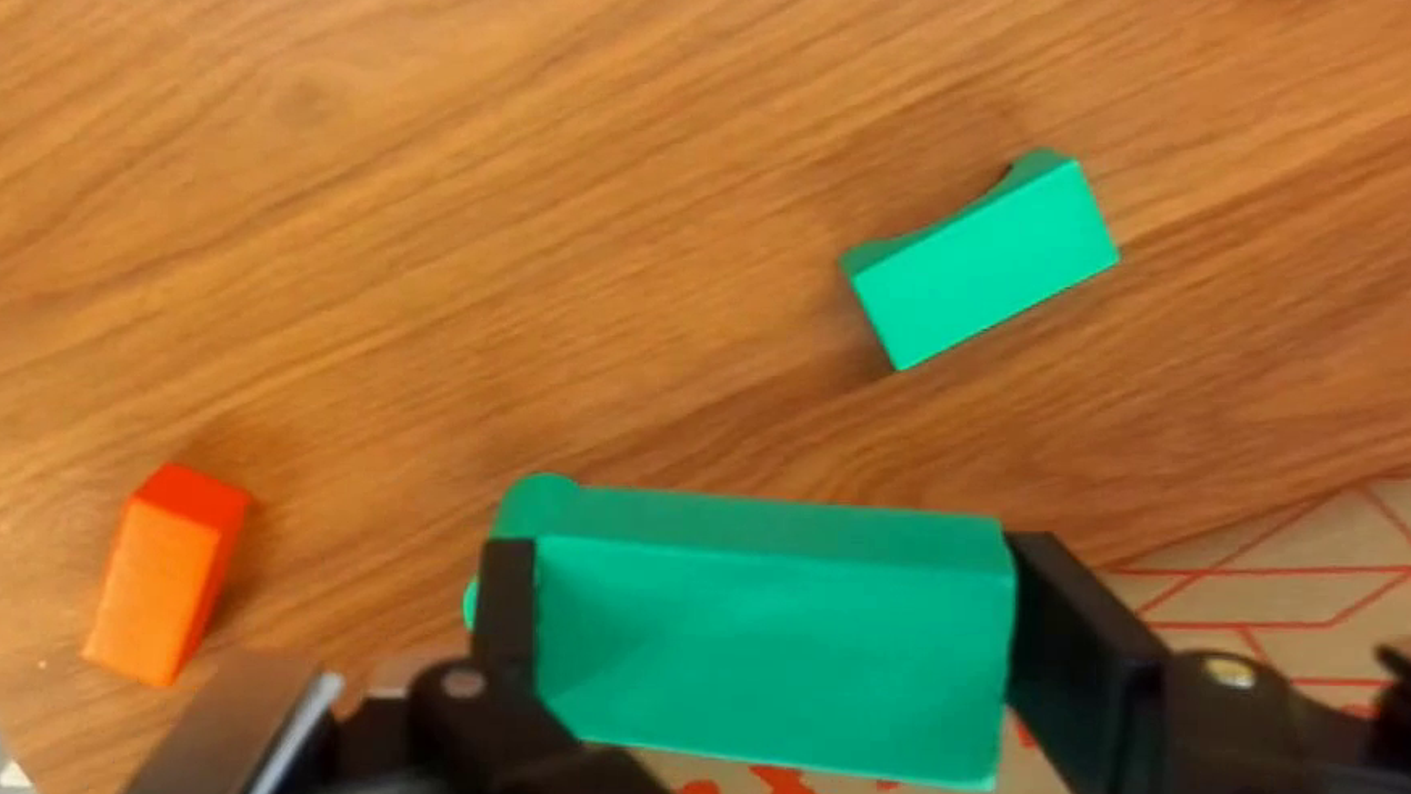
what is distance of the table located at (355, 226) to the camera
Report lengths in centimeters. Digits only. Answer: 35.5
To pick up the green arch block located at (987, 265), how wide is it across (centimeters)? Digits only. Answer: 3.3
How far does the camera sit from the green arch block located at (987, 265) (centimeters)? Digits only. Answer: 31.9
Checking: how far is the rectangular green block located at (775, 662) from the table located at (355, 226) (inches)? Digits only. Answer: 9.3
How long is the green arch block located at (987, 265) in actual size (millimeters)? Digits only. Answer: 65
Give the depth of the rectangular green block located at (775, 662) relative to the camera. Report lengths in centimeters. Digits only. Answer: 16.4
